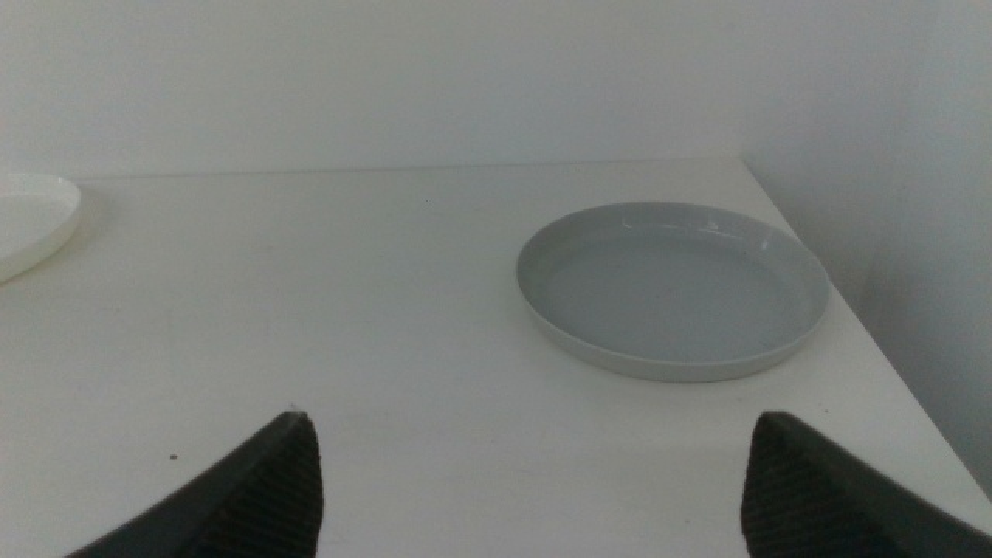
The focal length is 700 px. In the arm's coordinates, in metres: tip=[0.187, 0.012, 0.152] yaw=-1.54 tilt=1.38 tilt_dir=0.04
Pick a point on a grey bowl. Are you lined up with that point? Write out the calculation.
Grey bowl: at (668, 287)
Spot straight below the gripper: below the picture
Error right in the picture: about 0.099 m
Error up in the picture: about 0.290 m
Picture right, in the arm's axes = (cos(yaw), sin(yaw)) = (cos(-1.54), sin(-1.54)) = (0.031, -1.000)
Picture up, in the arm's axes = (-sin(yaw), cos(yaw)) = (1.000, 0.031)
Move = error right * picture right + error up * picture up = 0.099 * (0.031, -1.000) + 0.290 * (1.000, 0.031) = (0.293, -0.090) m
New position = tip + move = (0.187, 0.012) + (0.293, -0.090) = (0.480, -0.078) m
Distance to move = sqrt(0.293^2 + (-0.090)^2) = 0.307 m
Lined up (within 0.02 m)? 0.307 >= 0.02, so no
